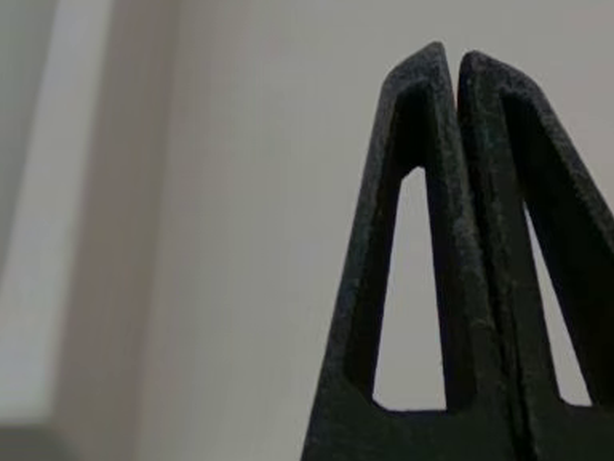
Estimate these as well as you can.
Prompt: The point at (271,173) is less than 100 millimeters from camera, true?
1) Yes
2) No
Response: 2)

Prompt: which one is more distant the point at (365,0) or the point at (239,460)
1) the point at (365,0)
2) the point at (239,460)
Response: 1)

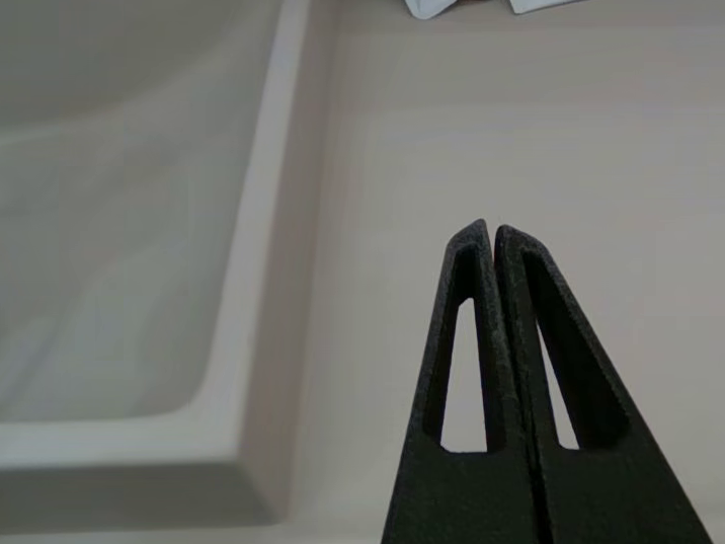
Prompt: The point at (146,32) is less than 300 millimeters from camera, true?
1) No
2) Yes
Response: 1)

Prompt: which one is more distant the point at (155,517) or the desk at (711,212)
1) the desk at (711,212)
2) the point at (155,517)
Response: 1)

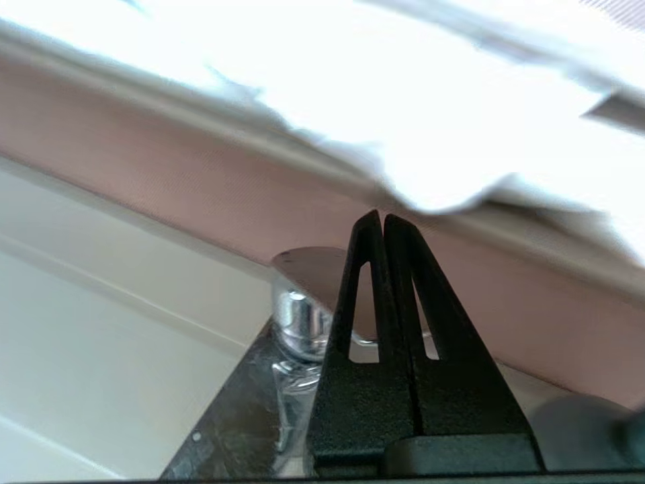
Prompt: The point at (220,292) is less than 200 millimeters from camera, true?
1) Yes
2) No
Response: 2)

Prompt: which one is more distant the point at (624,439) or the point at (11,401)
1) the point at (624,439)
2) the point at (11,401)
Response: 2)

